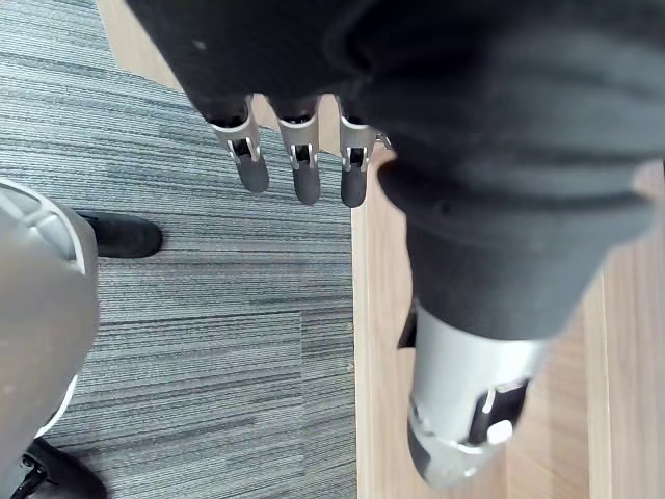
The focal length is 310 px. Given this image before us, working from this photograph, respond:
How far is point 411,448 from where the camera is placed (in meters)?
0.082

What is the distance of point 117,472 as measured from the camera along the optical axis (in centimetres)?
48.7

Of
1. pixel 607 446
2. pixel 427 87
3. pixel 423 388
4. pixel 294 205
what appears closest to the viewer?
pixel 427 87

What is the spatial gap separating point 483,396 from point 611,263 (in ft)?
0.993

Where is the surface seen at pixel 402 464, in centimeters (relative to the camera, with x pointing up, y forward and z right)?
(-42.0, 65.3, 12.0)

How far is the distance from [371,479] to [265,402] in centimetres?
26.5

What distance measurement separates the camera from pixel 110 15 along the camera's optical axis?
374 mm

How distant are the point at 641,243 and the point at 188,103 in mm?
671

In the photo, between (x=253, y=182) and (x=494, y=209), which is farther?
(x=253, y=182)

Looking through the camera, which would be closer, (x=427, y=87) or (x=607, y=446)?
(x=427, y=87)

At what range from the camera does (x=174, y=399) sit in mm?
527

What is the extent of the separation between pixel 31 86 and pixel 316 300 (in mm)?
571

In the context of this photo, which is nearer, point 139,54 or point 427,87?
point 427,87

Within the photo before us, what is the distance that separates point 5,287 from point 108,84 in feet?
1.644

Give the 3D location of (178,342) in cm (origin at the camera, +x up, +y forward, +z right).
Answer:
(-14.0, 53.5, -28.0)

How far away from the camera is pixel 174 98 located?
556mm

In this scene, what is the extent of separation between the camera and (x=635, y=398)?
284 mm

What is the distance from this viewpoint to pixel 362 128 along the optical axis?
123mm

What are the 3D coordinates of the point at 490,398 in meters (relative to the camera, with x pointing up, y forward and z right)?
(-0.026, 0.059, 0.027)

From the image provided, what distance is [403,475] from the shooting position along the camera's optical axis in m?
0.652

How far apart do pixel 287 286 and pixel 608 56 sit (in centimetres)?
61.1

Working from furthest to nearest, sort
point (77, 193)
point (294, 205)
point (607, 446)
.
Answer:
1. point (294, 205)
2. point (77, 193)
3. point (607, 446)

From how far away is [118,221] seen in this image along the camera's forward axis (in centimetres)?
49.3
